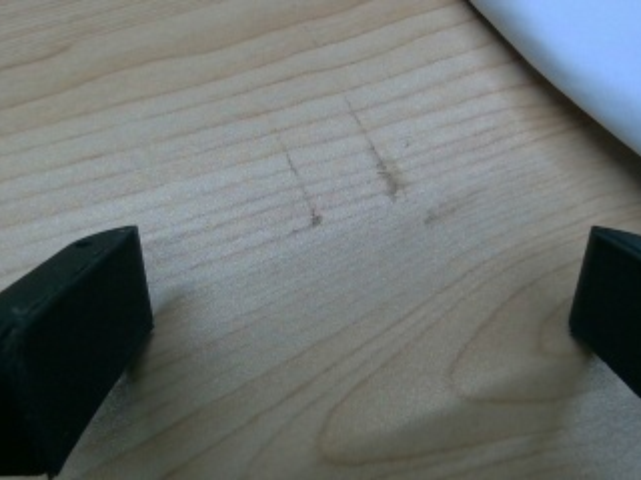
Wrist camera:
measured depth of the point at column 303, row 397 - 9.0 centimetres
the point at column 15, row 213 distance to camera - 10.8 centimetres
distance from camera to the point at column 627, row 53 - 11.0 centimetres
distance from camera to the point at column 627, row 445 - 8.5 centimetres
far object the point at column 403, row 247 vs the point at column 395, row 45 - The point at column 395, row 45
